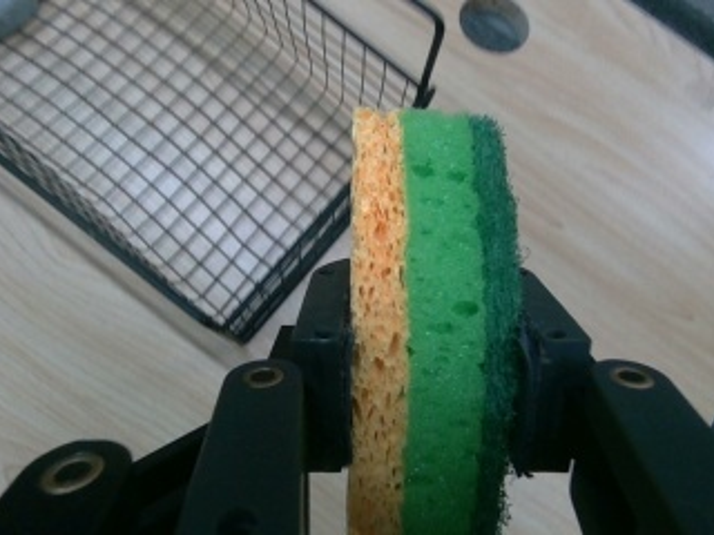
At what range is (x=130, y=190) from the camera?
273 mm

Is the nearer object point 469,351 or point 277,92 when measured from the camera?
point 469,351

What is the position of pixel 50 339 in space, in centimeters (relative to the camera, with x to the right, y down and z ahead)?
(-15.6, 3.7, 25.3)

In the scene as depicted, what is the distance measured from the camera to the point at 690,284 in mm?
290

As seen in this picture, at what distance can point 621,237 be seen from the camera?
0.965ft

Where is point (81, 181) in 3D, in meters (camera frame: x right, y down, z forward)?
(-0.150, -0.047, 0.270)

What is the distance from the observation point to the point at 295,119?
29.2 centimetres

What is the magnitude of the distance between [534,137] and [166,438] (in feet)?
0.903

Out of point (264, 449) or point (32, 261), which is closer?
point (264, 449)

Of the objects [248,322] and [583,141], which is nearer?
[248,322]

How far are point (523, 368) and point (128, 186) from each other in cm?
25.8

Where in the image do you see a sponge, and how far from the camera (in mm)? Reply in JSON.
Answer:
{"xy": [431, 322], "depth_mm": 75}

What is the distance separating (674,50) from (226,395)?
0.398m

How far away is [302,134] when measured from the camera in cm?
29.0

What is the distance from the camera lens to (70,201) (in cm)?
26.9

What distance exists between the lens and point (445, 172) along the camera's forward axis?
0.267 feet

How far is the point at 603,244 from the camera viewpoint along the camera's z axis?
0.958 feet

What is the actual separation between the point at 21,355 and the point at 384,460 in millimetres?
246
